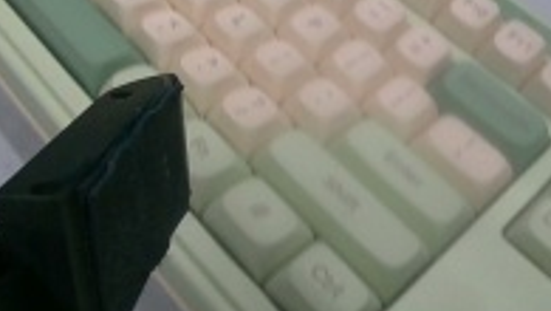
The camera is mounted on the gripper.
(1) How far away from the viewer does the spot at pixel (40, 213) sit?
Solution: 68 mm
(2) Of the spot at pixel (224, 188) and the spot at pixel (137, 241), which lies nearer to the camera?
Solution: the spot at pixel (137, 241)
(3) What's the depth of the spot at pixel (151, 108) in this frame?
Solution: 88 mm
(4) From the camera, how far is the spot at pixel (493, 43)?
Solution: 189 mm
(5) If I drew a straight line from the spot at pixel (151, 108) to the spot at pixel (224, 188), how long would it be?
Solution: 72 mm
(6) Can you tell how far the spot at pixel (501, 21) is from the camera?
Solution: 195 mm
